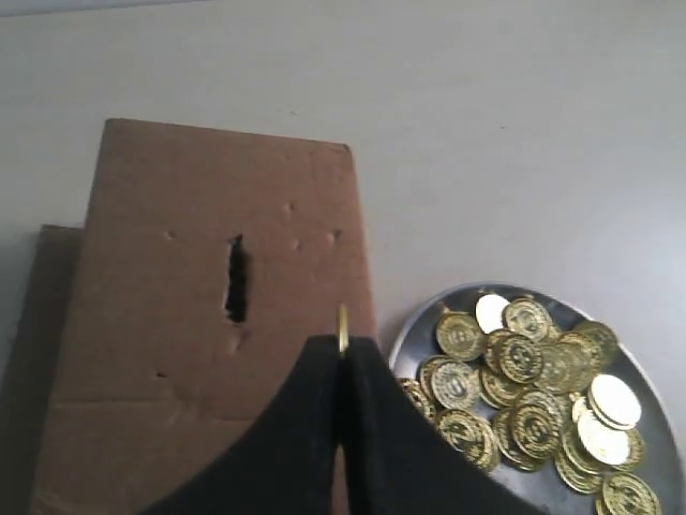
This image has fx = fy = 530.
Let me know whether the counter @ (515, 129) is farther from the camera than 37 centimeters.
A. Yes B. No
A. Yes

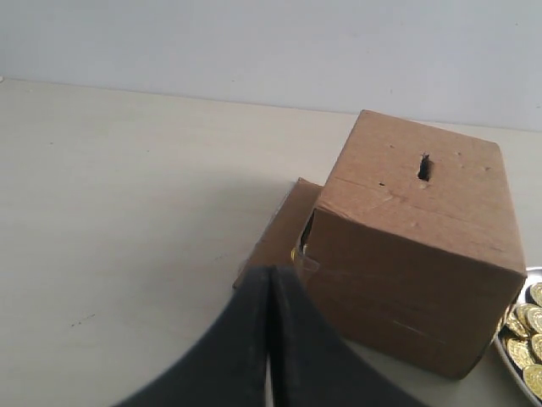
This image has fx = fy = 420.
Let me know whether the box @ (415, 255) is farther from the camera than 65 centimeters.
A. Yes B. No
B. No

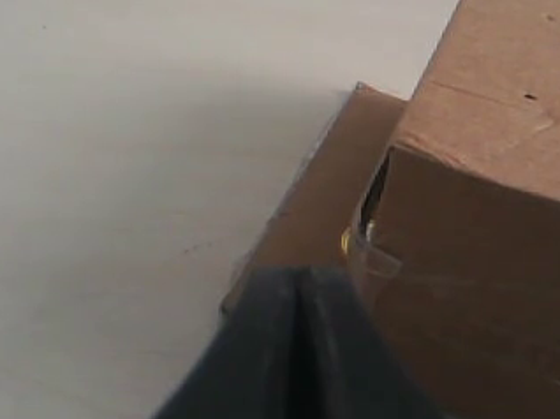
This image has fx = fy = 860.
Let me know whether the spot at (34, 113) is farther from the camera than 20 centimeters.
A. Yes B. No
A. Yes

